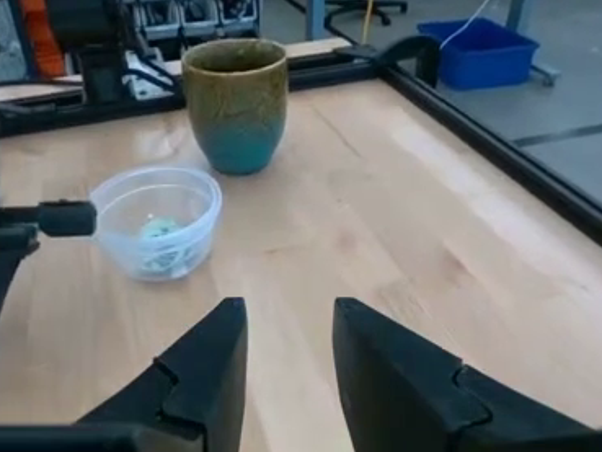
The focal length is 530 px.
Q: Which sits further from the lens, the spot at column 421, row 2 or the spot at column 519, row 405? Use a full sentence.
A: In terms of distance to the camera, between the spot at column 519, row 405 and the spot at column 421, row 2 the larger belongs to the spot at column 421, row 2.
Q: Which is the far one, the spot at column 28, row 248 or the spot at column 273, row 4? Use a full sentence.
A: As for the spot at column 28, row 248 and the spot at column 273, row 4, the farther away is the spot at column 273, row 4.
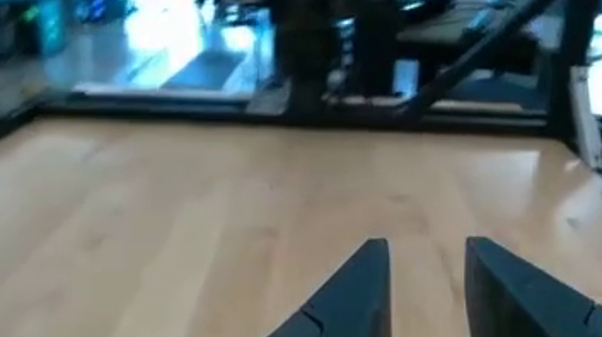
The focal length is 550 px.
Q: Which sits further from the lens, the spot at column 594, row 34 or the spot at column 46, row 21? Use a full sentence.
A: In terms of distance to the camera, between the spot at column 46, row 21 and the spot at column 594, row 34 the larger belongs to the spot at column 46, row 21.
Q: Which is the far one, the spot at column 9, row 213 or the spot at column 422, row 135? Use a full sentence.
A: As for the spot at column 9, row 213 and the spot at column 422, row 135, the farther away is the spot at column 422, row 135.
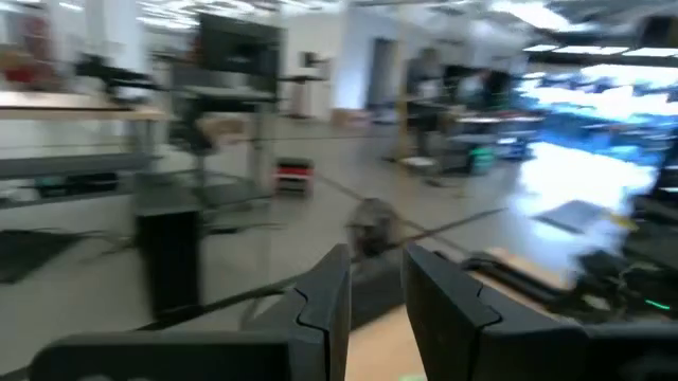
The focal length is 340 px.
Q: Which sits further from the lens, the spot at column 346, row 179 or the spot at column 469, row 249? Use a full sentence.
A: In terms of distance to the camera, between the spot at column 469, row 249 and the spot at column 346, row 179 the larger belongs to the spot at column 346, row 179.
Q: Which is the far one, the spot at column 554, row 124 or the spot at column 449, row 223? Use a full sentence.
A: As for the spot at column 554, row 124 and the spot at column 449, row 223, the farther away is the spot at column 554, row 124.
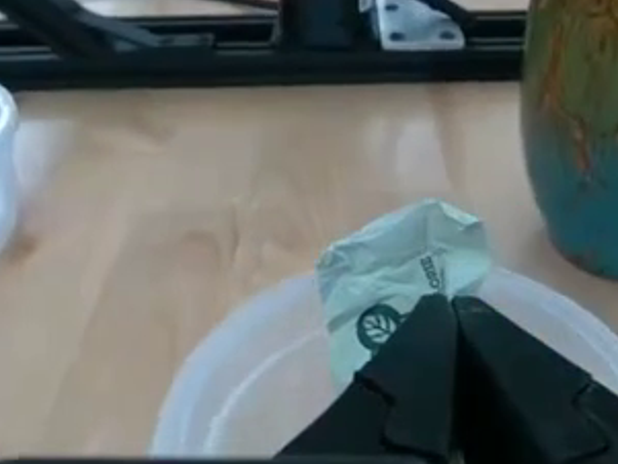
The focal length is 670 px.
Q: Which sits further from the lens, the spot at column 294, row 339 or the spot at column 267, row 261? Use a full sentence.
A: In terms of distance to the camera, between the spot at column 267, row 261 and the spot at column 294, row 339 the larger belongs to the spot at column 267, row 261.
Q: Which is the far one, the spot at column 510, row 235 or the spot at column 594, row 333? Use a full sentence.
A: As for the spot at column 510, row 235 and the spot at column 594, row 333, the farther away is the spot at column 510, row 235.
